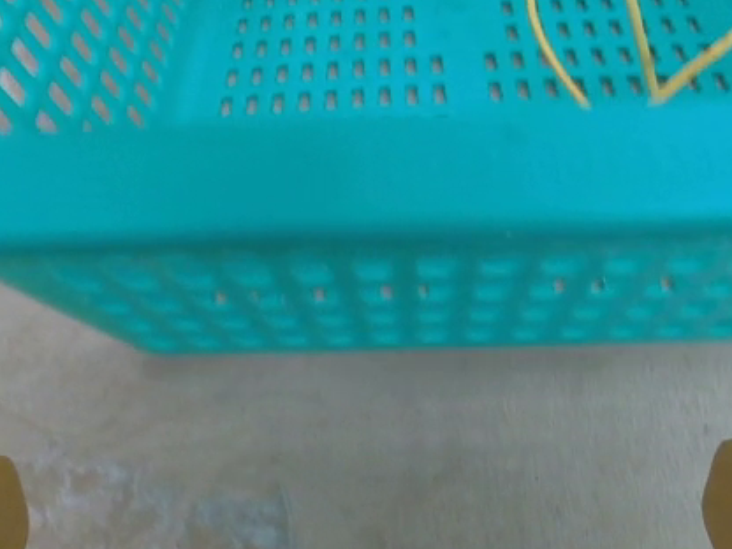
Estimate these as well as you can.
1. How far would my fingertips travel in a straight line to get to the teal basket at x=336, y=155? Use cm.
4.8 cm
